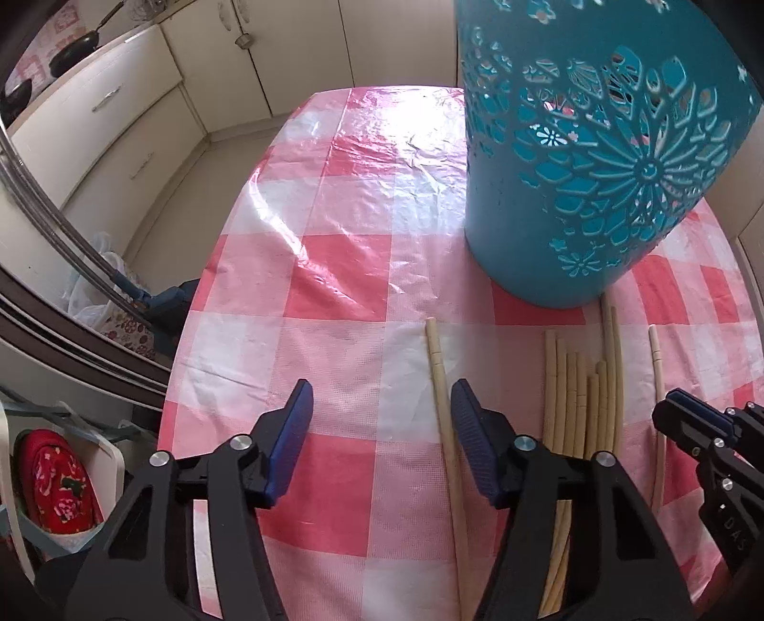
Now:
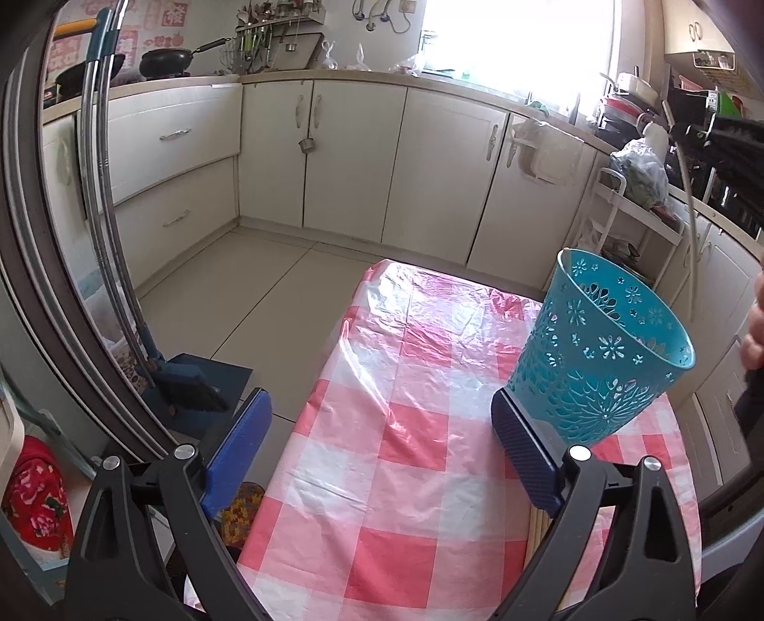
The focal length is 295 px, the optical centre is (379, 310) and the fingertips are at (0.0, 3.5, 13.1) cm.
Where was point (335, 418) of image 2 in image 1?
[233, 277]
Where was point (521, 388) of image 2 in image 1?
[474, 156]
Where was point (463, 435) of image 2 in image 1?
[415, 260]
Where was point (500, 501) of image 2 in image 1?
[489, 365]
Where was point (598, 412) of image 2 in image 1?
[628, 160]
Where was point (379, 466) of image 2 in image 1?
[285, 328]
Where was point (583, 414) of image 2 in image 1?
[597, 168]
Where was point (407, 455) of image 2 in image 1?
[324, 304]
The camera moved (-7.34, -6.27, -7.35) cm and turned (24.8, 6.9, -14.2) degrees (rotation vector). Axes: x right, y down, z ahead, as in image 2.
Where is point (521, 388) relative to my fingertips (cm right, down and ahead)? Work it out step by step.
Match in image 1: (474, 156)
Lens distortion: too large to triangulate
Estimated depth ≈ 19.9 cm
Right of the camera ≈ 10.7 cm
Down from the camera ≈ 5.9 cm
Offset = (right, down, depth) - fingertips = (10.7, 5.9, 19.9) - (0.0, 3.5, 13.1) = (10.7, 2.4, 6.8) cm
Between the fingers? no
